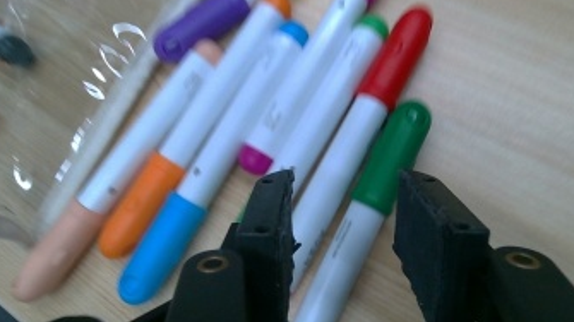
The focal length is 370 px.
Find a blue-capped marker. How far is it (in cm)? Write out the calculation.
Pixel: (158, 254)
Edges: (130, 302), (294, 22)
Apparent size = √((294 − 130)² + (302 − 22)²) = 324 px
Actual size ≈ 13.4 cm
Depth = focal length × actual size / apparent size = 370 × 13.4 / 324 = 15.3 cm
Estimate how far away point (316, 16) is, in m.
0.174
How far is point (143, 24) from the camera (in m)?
0.186
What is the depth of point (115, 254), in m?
0.152
